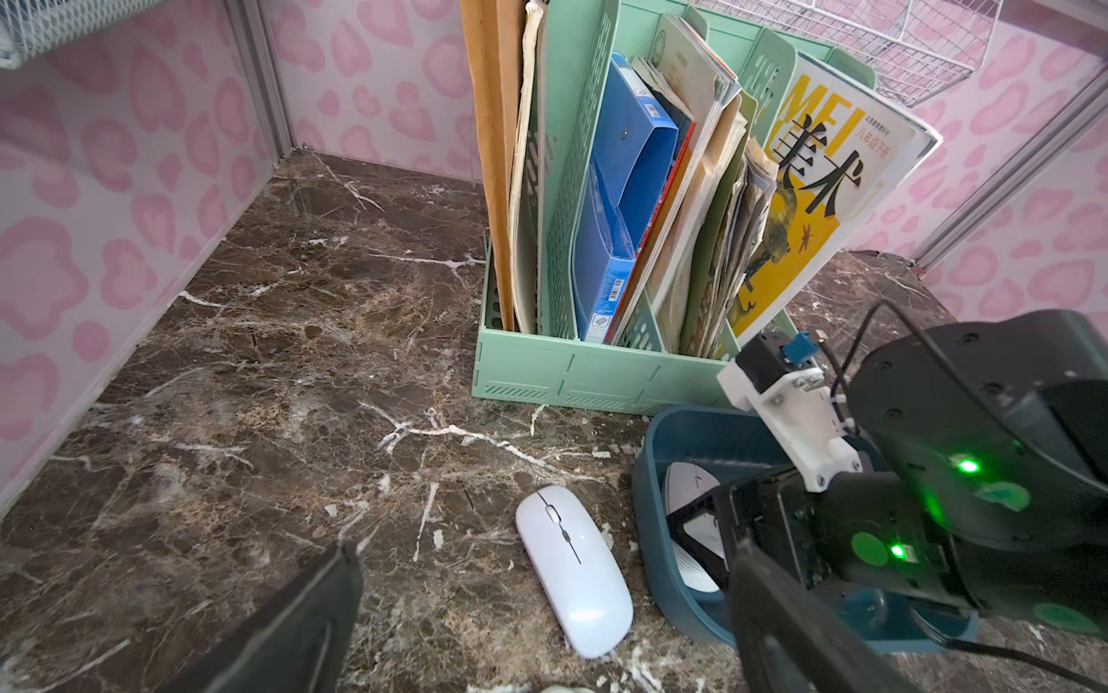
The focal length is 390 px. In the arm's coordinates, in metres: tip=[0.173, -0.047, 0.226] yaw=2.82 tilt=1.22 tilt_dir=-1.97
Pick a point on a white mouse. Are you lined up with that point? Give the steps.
White mouse: at (563, 542)
Going straight down, the gripper lands at: (472, 664)
Error right in the image ≈ 0.057 m
Error up in the image ≈ 0.066 m
Image right, in the arm's axes = (cos(yaw), sin(yaw)) = (cos(2.82), sin(2.82)) = (-0.949, 0.316)
Image up, in the arm's axes = (-sin(yaw), cos(yaw)) = (-0.316, -0.949)
Move = error right × image right + error up × image up = 0.057 × (-0.949, 0.316) + 0.066 × (-0.316, -0.949) = (-0.075, -0.045) m
Target = tip + move = (0.173, -0.047) + (-0.075, -0.045) = (0.098, -0.092) m
Distance to move = √((-0.075)² + (-0.045)²) = 0.087 m
Lined up (within 0.02 m)? 0.087 ≥ 0.02, so no
